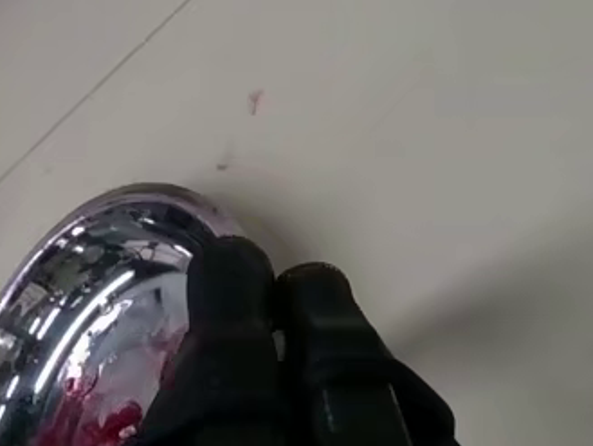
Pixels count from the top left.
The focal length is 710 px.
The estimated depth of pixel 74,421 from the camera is 0.219 metres.
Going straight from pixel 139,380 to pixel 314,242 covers 0.068 metres.
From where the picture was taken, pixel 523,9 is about 0.181 metres away.
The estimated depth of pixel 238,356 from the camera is 0.072 metres.
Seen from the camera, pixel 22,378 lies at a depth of 0.234 metres.
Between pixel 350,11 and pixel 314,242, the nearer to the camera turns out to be pixel 314,242.
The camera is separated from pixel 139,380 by 0.207 metres.
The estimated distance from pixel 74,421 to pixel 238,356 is 0.168 metres.
